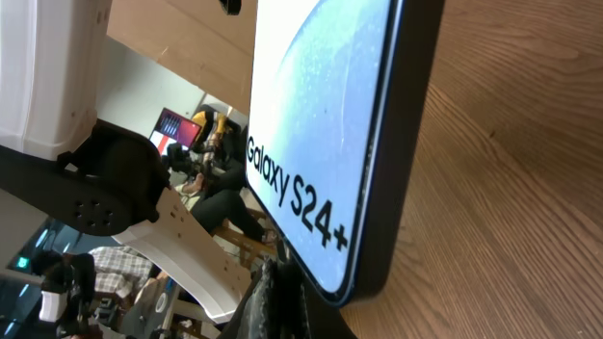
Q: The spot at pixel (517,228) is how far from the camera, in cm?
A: ~32.2cm
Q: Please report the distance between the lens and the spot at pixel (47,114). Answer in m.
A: ~0.211m
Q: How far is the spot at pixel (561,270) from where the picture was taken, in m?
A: ~0.277m
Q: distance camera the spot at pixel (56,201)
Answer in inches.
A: ~9.9in
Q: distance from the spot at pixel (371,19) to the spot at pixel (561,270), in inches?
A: ~13.1in
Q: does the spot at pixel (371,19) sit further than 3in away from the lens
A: no
